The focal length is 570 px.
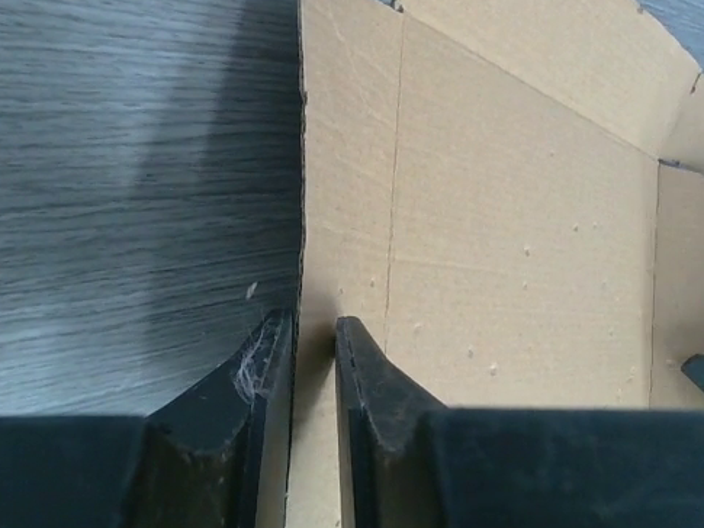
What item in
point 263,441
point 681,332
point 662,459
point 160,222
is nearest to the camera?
point 662,459

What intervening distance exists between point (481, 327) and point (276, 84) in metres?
0.121

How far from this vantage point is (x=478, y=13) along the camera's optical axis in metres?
0.211

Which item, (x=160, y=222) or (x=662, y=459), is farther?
(x=160, y=222)

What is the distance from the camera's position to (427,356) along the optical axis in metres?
0.202

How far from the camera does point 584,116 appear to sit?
0.911 feet

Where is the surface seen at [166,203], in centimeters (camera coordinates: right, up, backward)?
(-5.3, 1.7, -15.9)

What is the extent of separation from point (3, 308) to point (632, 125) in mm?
311

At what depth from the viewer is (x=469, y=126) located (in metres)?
0.213

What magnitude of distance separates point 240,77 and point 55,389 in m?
0.103

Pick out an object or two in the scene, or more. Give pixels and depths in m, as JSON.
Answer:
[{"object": "box", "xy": [504, 234], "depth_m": 0.234}]

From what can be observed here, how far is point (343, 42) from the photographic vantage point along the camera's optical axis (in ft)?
0.545

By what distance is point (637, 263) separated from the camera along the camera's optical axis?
34.0 centimetres

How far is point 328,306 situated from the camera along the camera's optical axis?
0.524 ft

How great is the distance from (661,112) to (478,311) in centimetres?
19.9

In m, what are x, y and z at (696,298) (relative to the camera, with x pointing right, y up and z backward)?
(0.207, -0.020, -0.355)

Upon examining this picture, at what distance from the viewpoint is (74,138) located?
13.6 cm

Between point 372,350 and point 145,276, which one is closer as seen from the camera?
point 372,350
